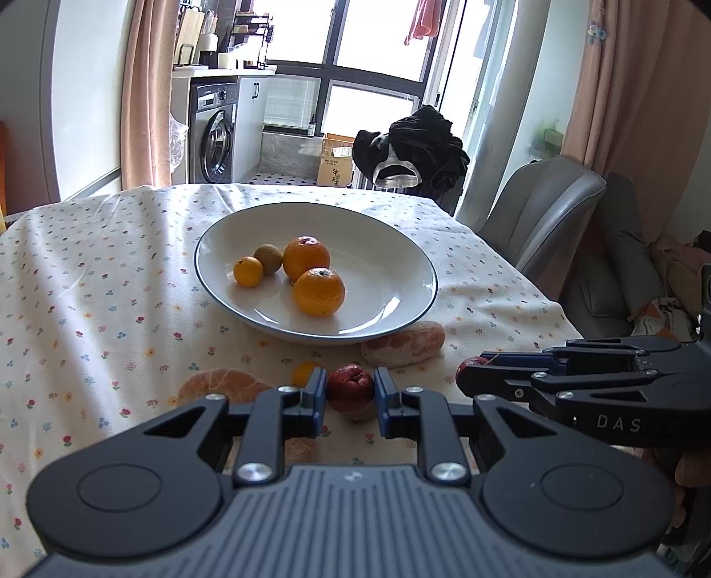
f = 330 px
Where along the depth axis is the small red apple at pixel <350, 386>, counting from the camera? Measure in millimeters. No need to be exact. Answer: Roughly 132 mm.
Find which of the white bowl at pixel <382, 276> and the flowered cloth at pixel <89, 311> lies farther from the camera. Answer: The white bowl.
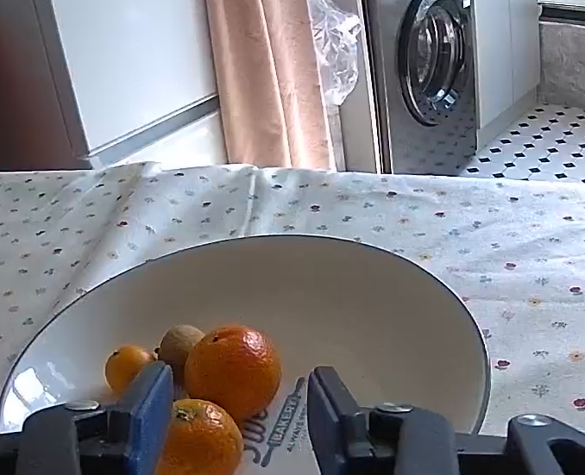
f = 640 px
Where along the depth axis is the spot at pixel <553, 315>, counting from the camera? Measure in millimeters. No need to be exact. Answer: Roughly 315 mm.
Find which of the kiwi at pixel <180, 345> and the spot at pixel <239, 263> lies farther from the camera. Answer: The spot at pixel <239, 263>.
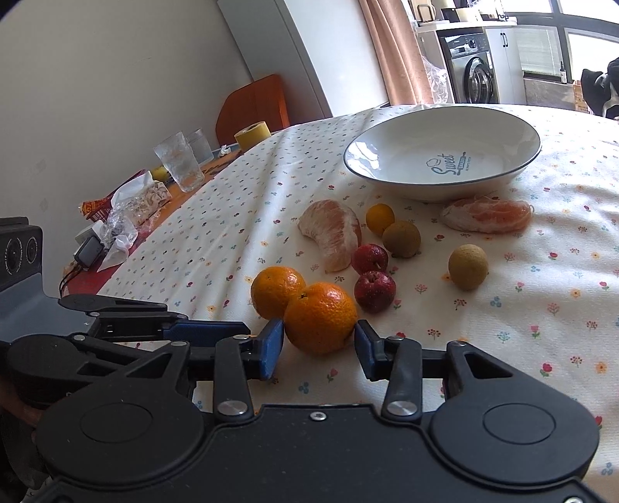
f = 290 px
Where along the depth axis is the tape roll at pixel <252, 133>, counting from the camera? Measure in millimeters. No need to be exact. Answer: Roughly 598 mm.
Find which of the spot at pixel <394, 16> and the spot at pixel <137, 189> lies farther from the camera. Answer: The spot at pixel <394, 16>.
